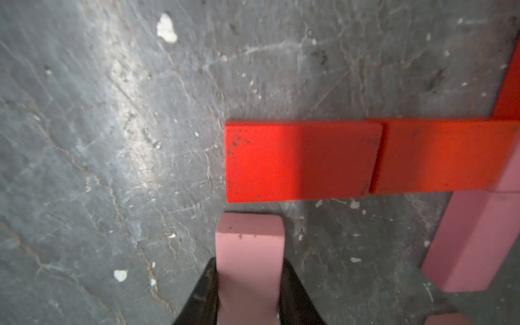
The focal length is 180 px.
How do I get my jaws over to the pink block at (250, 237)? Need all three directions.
Left 0.1 centimetres, then up 2.7 centimetres, then back 0.6 centimetres.
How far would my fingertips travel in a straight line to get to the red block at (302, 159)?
Approx. 6.0 centimetres.
